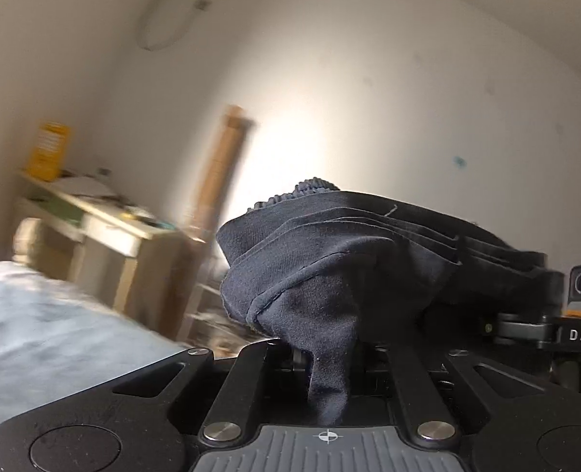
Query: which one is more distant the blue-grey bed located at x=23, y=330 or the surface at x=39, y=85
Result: The surface at x=39, y=85
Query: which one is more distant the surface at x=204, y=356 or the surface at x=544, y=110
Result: The surface at x=544, y=110
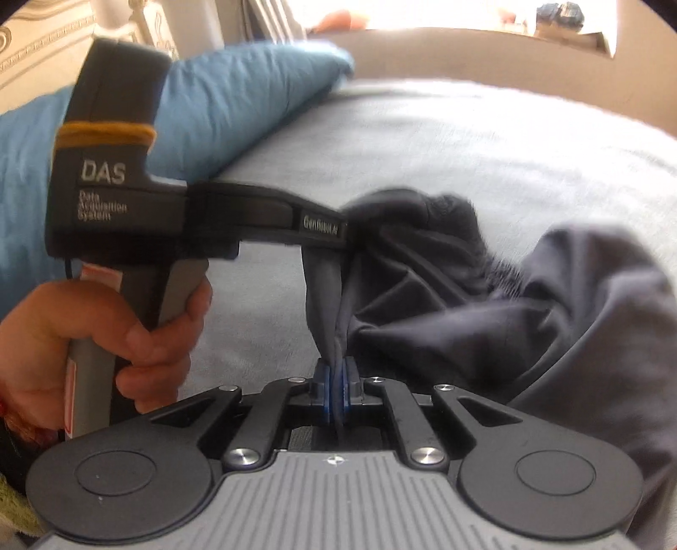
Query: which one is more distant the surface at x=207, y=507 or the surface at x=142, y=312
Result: The surface at x=142, y=312
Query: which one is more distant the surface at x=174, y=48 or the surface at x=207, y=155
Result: The surface at x=174, y=48
